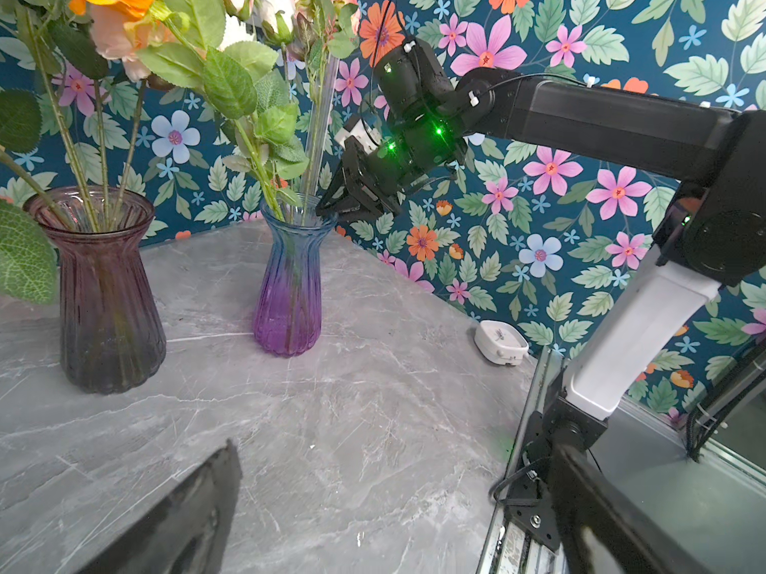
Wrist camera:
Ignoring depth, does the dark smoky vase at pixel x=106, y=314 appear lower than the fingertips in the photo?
No.
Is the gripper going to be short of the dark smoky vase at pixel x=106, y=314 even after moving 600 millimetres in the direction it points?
No.
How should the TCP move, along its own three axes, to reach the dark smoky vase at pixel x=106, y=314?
322 millimetres to the left, 117 millimetres down, 249 millimetres forward.
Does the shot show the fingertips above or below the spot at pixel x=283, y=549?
Above.
